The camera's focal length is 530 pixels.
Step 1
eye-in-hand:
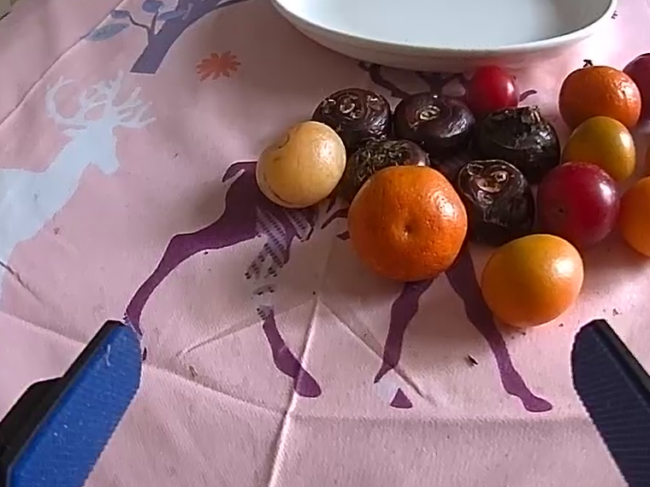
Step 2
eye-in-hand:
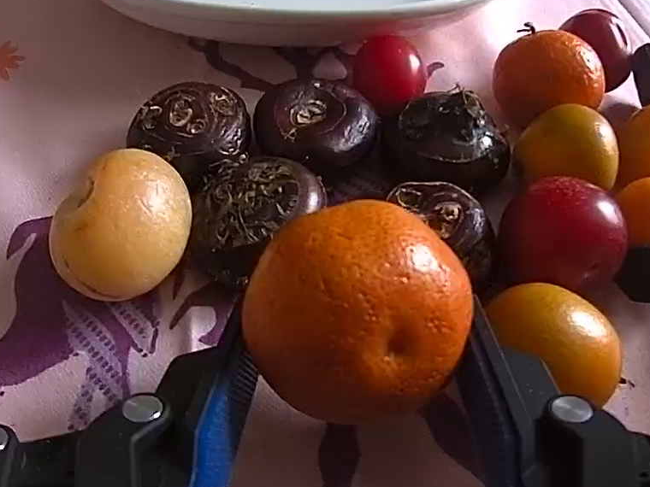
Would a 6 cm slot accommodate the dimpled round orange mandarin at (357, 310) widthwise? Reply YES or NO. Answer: YES
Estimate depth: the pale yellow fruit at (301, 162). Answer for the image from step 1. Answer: about 23.2 cm
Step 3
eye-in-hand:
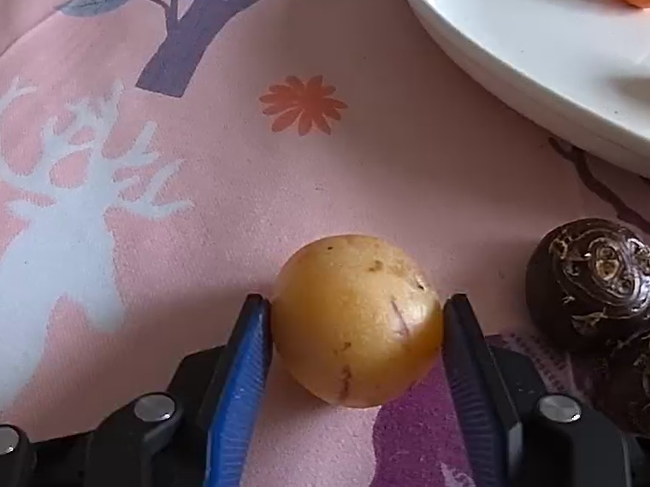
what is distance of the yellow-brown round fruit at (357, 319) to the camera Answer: about 10.8 cm
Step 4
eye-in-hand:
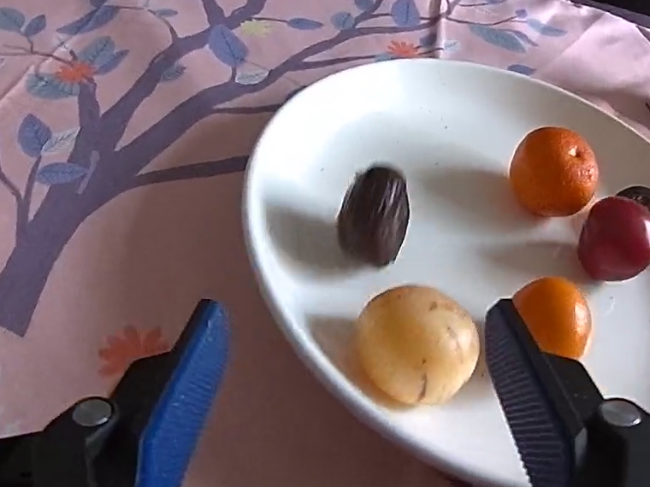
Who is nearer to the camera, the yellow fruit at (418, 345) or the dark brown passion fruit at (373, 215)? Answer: the yellow fruit
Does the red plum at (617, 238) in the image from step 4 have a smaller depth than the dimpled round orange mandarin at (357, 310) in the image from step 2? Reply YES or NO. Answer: NO
